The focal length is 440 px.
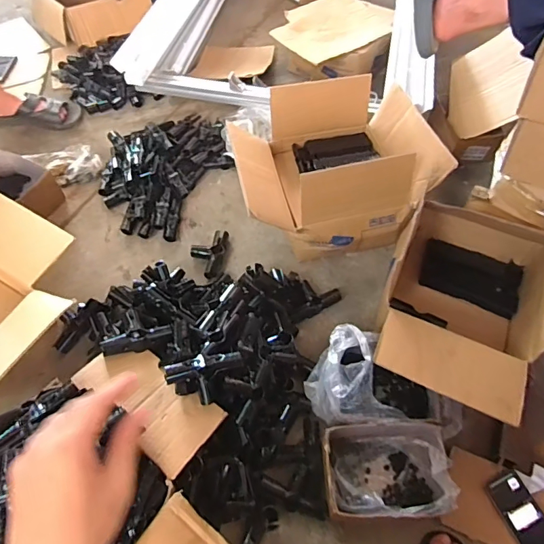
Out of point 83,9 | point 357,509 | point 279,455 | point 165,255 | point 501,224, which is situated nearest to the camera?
point 357,509

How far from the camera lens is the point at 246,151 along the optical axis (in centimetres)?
104.2

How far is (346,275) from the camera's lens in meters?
1.09

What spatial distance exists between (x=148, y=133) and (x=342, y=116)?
0.56 m

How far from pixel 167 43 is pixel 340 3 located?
63.0 centimetres

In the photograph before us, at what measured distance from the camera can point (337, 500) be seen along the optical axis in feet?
2.41

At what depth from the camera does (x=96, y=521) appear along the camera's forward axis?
31.1cm

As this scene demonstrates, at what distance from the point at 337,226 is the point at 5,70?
4.569ft

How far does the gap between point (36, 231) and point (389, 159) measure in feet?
2.57

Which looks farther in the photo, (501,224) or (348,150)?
(348,150)

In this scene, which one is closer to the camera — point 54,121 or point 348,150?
point 348,150

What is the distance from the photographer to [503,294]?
39.56 inches

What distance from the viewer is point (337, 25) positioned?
1.54m

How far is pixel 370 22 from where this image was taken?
1.54 m

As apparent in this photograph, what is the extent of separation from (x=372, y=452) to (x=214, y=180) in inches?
32.40

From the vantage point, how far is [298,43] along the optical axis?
59.04 inches

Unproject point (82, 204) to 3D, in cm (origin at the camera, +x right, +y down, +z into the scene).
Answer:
(-51.6, -18.4, 120.1)

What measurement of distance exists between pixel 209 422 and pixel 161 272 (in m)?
0.36

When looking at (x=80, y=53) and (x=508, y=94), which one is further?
(x=80, y=53)

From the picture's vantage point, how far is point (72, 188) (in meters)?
1.23

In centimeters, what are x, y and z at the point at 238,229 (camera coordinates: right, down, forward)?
(-8.9, -11.3, 117.1)

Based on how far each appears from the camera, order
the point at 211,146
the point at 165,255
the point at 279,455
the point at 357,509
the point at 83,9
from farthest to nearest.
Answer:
the point at 83,9 > the point at 211,146 > the point at 165,255 > the point at 279,455 > the point at 357,509

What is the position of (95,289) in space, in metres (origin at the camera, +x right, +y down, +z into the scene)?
(-0.437, 0.043, 1.092)
